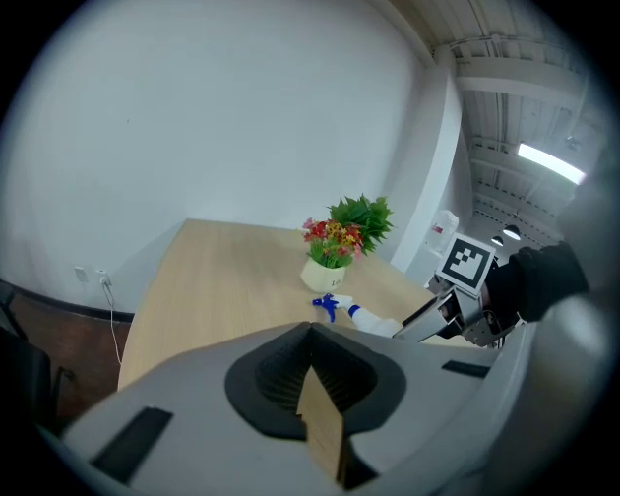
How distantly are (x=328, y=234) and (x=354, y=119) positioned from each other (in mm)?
932

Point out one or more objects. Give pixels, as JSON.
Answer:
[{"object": "bottle", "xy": [371, 318]}]

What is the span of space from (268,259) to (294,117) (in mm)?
746

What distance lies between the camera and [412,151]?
1023mm

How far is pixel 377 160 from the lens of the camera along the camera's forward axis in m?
0.993

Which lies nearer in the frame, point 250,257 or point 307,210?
point 250,257

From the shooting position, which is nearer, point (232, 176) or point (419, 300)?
point (419, 300)

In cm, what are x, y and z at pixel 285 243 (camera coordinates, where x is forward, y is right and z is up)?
(67.2, -11.0, 2.0)

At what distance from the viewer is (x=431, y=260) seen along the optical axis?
156.4 centimetres

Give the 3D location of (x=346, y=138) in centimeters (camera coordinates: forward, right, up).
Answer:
(81.3, 23.3, 71.0)

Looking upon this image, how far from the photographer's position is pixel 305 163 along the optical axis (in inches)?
30.73

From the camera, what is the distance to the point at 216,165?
585 millimetres

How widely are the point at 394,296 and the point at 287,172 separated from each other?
78.8 cm

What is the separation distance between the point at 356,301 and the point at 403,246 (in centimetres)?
111.6

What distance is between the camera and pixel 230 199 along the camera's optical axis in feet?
2.242

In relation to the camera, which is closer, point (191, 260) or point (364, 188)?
point (191, 260)

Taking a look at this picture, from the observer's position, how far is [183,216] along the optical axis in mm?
597

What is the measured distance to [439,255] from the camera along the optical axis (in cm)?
152.9
